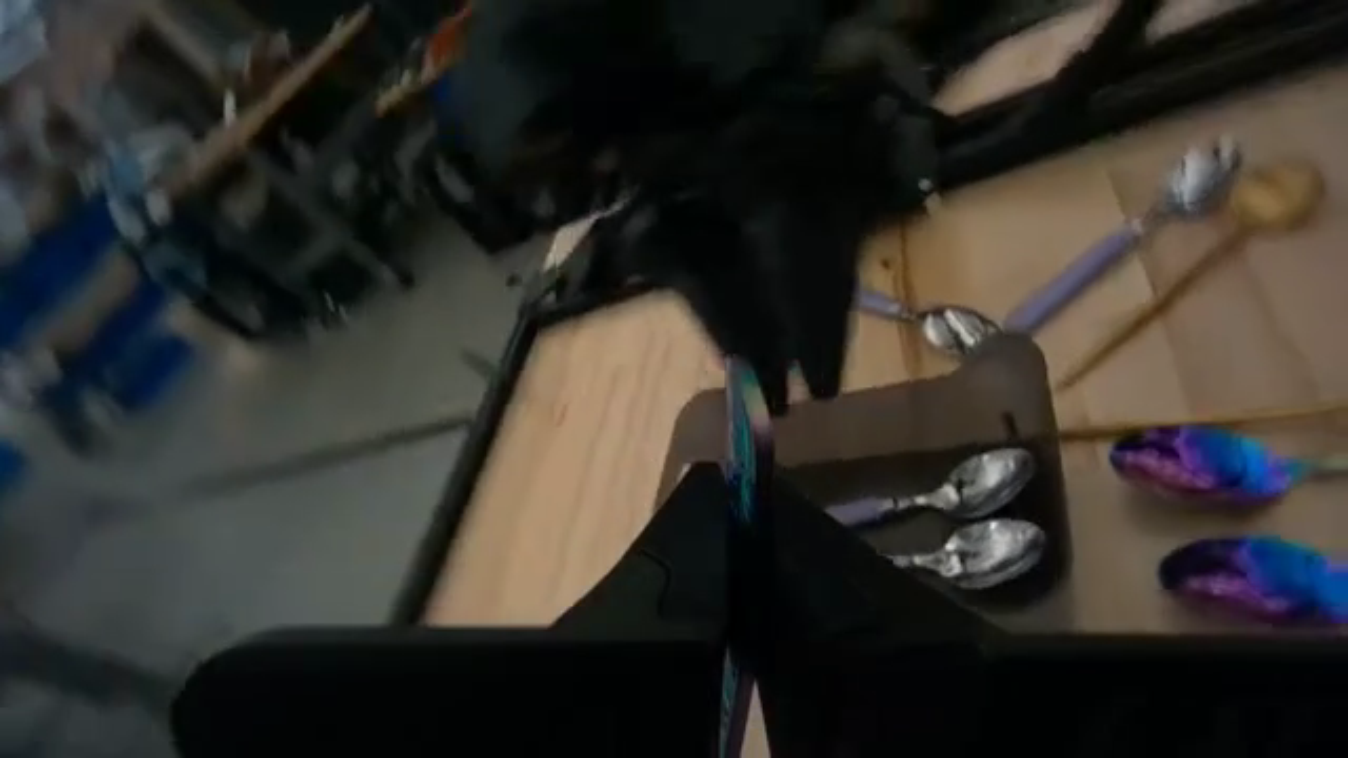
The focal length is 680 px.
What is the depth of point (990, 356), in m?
0.333
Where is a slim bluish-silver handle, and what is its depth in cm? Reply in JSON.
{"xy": [1111, 249], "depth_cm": 41.0}
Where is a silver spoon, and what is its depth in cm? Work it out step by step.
Location: (990, 550)
Edges: (960, 530), (982, 589)
Size in the image = √((982 − 960)² + (589 − 530)²) = 63 px
Physical size ≈ 3.0 cm
Distance from the camera = focal length × physical size / size in the image = 680 × 3.0 / 63 = 32.4 cm
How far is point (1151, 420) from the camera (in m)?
0.337
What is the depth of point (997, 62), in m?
0.590
